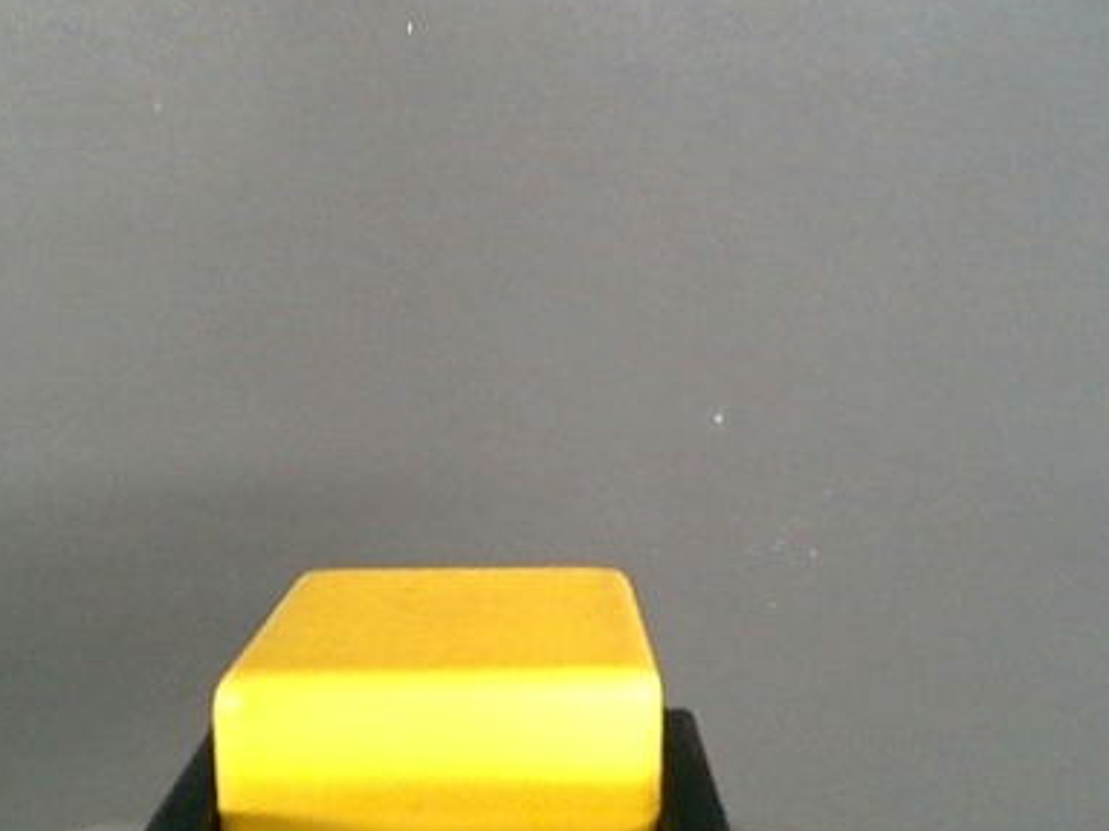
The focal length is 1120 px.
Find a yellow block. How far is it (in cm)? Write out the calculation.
Pixel: (435, 736)
Edge pixels: (224, 823), (655, 823)
Size in the image = 655 - 224 = 431 px
Real size ≈ 4.7 cm
Depth = focal length * real size / size in the image = 1120 * 4.7 / 431 = 12.2 cm
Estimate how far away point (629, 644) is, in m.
0.13
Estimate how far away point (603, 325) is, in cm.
54.0
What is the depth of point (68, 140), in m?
0.52
